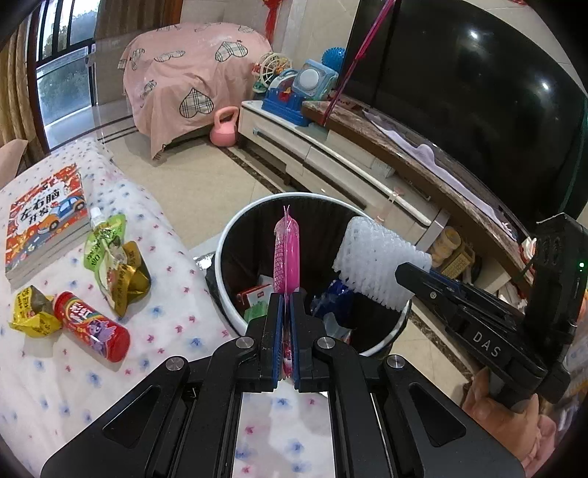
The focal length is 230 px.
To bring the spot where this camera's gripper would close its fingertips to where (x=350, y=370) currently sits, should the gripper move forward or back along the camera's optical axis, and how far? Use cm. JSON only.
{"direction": "back", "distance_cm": 7.2}

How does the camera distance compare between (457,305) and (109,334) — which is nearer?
(457,305)

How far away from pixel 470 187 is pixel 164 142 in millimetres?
1510

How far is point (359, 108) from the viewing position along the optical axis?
93.3cm

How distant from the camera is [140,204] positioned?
25.8 centimetres

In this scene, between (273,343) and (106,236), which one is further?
(106,236)

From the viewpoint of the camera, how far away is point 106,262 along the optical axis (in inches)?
6.70

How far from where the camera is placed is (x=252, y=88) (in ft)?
3.749

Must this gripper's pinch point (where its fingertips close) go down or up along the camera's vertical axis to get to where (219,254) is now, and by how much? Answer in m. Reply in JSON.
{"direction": "up", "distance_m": 0.023}

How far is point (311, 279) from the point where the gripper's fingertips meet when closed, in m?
0.224

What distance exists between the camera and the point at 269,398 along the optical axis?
151 millimetres

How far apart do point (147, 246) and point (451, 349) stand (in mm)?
1090

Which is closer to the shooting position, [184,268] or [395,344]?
[184,268]

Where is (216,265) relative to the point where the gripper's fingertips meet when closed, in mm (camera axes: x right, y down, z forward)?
(-58, -14, 61)

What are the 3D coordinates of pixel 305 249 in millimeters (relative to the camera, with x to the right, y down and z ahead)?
(32, 11, 324)

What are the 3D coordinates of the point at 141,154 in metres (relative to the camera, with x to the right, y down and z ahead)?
(-0.906, -0.559, 1.173)

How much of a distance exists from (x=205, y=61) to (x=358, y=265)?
56.78 inches

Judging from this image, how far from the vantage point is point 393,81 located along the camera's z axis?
2.304 feet

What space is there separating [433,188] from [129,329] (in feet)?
2.737

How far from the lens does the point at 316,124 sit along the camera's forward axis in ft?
3.163

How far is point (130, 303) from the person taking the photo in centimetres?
17.6

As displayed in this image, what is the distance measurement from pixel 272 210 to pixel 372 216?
667mm

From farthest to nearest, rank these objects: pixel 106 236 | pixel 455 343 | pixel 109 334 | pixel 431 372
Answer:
pixel 455 343
pixel 431 372
pixel 106 236
pixel 109 334

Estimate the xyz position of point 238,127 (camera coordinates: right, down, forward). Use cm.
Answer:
(-28.1, -72.1, 128.5)

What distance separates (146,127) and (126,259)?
126.3 centimetres

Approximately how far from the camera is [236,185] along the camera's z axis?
1094 millimetres

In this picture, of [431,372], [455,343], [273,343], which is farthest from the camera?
[455,343]
